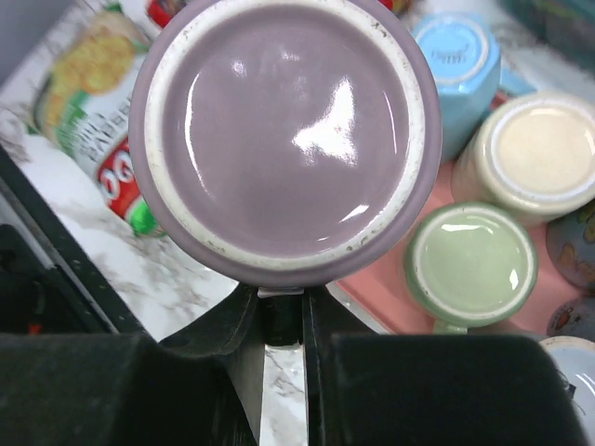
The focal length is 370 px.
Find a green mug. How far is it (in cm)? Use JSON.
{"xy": [471, 265], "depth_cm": 23.0}
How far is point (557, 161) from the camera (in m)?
0.232
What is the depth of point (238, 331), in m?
0.082
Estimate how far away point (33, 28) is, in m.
0.479
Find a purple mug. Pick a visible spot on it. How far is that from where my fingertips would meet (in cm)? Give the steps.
Where the fingertips would meet: at (285, 273), depth ≈ 14.9 cm
Purple mug: at (284, 139), depth ≈ 9.7 cm
Ahead = object depth - fingertip depth = 9.7 - 14.9 = -5.2 cm
Right of the fingertips ≈ 0.2 cm
Down from the fingertips ≈ -4.2 cm
Distance = √(ahead² + right² + down²) = √((-5.2)² + 0.2² + (-4.2)²) = 6.7 cm
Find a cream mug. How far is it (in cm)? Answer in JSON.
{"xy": [545, 153], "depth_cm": 23.4}
